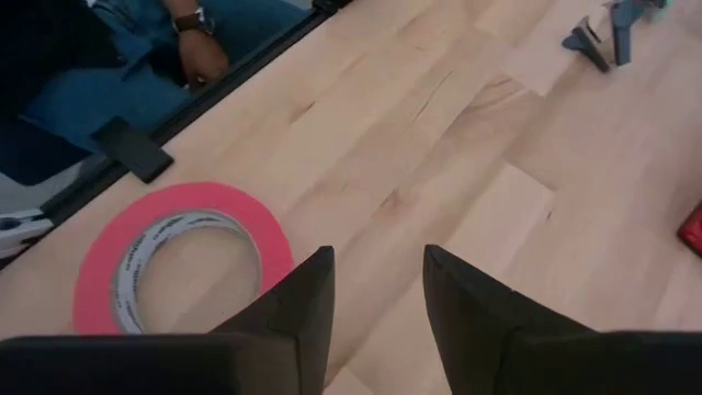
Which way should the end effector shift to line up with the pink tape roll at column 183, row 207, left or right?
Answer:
Left.
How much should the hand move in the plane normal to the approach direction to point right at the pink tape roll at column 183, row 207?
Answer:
10.9 centimeters left; 2.3 centimeters down.
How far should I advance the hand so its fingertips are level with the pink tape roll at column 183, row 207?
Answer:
About 10.1 centimeters.
